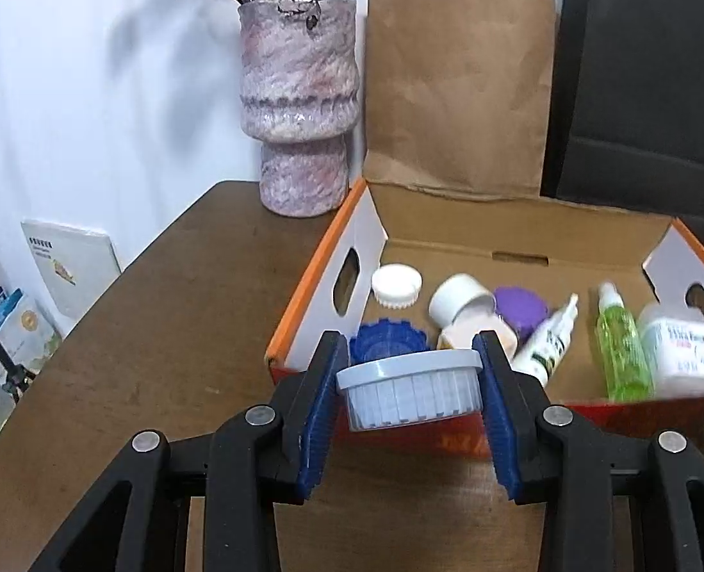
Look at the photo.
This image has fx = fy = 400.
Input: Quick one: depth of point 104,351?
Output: 0.280 m
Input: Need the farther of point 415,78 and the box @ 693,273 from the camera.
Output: Point 415,78
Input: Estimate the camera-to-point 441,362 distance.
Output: 0.095 m
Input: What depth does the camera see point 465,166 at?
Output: 0.393 m
